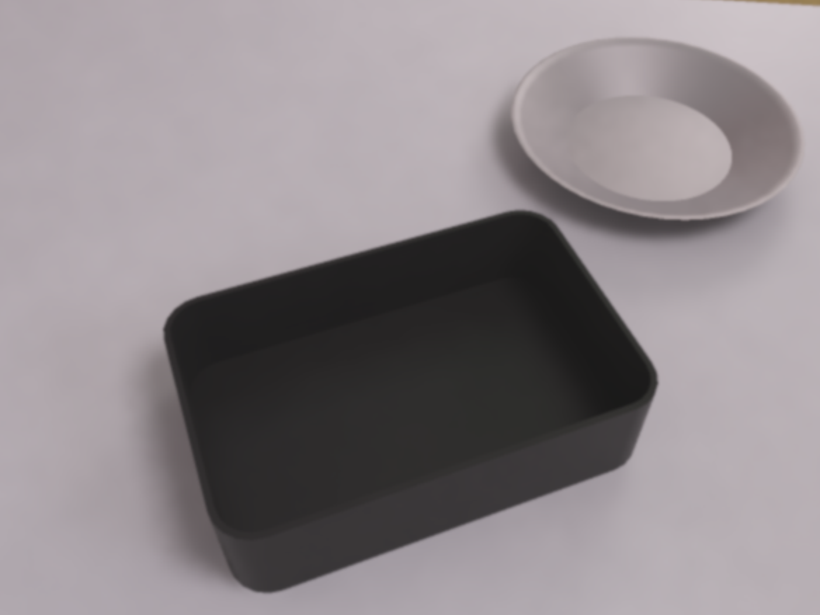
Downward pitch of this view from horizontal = 50°
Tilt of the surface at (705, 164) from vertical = 90°
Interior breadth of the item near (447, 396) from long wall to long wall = 12.6 cm
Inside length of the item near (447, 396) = 19.8 cm
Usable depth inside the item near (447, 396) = 5.0 cm
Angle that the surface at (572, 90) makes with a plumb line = 59°
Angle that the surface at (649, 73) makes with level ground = 31°
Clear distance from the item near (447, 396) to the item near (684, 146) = 5.4 cm
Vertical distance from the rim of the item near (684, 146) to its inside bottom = 2.2 cm
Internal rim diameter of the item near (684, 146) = 17.9 cm
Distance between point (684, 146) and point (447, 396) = 25.4 cm
